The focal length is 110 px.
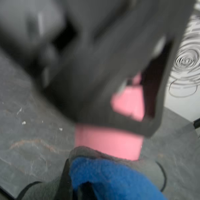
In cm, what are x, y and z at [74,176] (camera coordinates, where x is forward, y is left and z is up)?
(6.8, 1.6, -4.4)

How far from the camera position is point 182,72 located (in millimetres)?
725

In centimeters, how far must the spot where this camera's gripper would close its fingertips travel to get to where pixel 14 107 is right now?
34.4

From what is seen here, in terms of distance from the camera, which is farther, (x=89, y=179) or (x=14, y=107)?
(x=14, y=107)

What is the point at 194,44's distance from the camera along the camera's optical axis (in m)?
0.649

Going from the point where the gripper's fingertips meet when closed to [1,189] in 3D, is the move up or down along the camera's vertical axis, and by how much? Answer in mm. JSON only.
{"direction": "down", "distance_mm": 131}

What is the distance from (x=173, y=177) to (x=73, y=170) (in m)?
0.523

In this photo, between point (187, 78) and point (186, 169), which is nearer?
point (186, 169)

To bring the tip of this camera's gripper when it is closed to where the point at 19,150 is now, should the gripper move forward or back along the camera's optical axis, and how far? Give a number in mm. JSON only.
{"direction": "forward", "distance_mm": 164}

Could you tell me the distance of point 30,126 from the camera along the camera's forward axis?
30.8cm

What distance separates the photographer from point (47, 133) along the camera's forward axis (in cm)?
32.3

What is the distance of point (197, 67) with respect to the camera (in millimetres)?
699

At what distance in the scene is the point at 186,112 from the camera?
0.837m

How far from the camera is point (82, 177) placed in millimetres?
69

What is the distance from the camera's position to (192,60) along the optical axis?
0.687 metres

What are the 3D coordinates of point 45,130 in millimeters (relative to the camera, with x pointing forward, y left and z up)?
(327, 173, -90)

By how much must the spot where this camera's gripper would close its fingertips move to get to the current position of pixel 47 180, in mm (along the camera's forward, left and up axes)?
(163, 107, -136)

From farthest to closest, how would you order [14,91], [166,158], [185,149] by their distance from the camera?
[185,149], [166,158], [14,91]

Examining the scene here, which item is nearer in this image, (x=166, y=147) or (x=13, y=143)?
(x=13, y=143)

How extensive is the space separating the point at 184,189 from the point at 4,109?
65.1 centimetres

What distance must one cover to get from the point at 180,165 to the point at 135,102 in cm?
58.9

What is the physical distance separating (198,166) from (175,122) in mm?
213

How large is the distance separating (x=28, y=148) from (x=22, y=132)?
48 mm

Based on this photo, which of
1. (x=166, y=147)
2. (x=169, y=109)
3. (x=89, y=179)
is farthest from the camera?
(x=169, y=109)

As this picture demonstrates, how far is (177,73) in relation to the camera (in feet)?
2.406

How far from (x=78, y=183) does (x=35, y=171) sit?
0.266 metres

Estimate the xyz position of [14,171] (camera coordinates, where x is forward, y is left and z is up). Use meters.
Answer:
(0.229, 0.202, -0.159)
